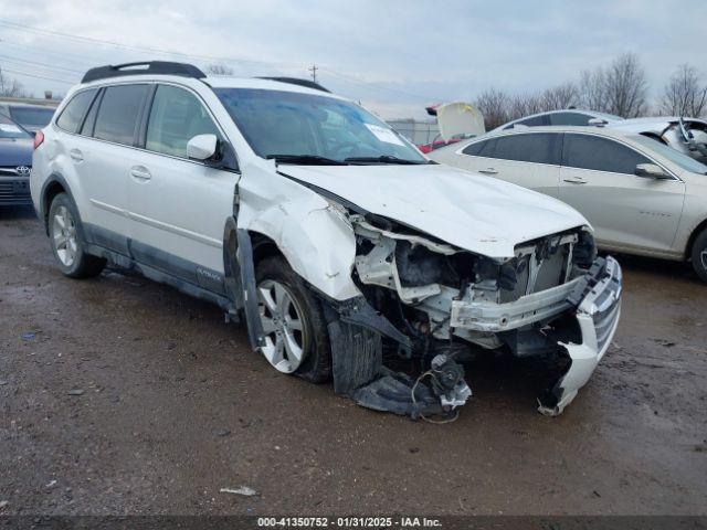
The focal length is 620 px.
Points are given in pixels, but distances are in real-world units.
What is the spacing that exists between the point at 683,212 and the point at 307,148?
4.28 metres

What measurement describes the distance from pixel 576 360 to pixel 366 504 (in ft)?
4.31

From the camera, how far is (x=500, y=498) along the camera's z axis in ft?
8.96

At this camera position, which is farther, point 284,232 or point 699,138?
point 699,138

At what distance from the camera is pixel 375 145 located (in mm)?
4605

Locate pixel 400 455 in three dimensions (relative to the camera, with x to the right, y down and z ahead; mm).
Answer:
(230, 932, 3027)

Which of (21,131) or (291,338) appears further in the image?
(21,131)

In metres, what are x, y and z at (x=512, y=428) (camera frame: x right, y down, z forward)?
(0.86, 0.89, 3.34)

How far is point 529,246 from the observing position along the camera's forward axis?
3252 mm

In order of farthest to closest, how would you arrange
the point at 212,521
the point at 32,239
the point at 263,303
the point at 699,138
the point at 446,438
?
the point at 699,138 > the point at 32,239 > the point at 263,303 > the point at 446,438 > the point at 212,521

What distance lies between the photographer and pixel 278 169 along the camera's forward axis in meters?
3.66

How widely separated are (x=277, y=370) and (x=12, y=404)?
148 cm

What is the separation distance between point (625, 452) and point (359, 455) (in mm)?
1365

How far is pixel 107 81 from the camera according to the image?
539cm

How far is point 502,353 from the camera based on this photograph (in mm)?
4070

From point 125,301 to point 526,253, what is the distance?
3.53 metres

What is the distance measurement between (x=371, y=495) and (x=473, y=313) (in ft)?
3.23

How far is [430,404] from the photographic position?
3320 millimetres

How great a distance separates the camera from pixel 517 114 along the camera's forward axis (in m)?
33.9

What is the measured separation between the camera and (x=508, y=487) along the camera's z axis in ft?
9.24

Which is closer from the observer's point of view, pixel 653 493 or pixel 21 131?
pixel 653 493

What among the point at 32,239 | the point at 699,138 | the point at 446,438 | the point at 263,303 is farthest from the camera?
the point at 699,138

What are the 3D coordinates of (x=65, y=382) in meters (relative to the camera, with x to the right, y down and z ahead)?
(-1.73, 0.71, 3.72)
